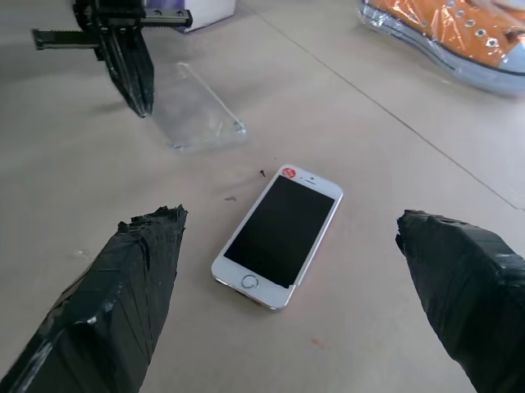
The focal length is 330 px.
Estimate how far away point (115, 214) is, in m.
0.23
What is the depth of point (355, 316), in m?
0.20
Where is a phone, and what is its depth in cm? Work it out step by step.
Position in the image: (279, 236)
Edges: (245, 216), (315, 252)
Apparent size = sqrt((315 - 245)^2 + (252 - 216)^2) = 79 px
Actual size: about 5.5 cm
Distance from the camera = focal length * actual size / apparent size = 330 * 5.5 / 79 = 23.0 cm
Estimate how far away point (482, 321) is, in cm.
6.5
